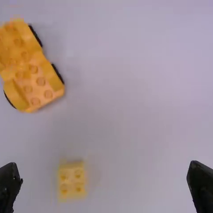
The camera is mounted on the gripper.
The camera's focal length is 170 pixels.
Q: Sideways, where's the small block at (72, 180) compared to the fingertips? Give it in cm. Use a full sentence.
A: Measured sideways from the fingers, the position of the small block at (72, 180) is 3.6 cm to the left.
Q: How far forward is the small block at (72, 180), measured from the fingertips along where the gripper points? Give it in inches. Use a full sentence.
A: Along where the gripper points, the separation between its tips and the small block at (72, 180) is 2.8 in.
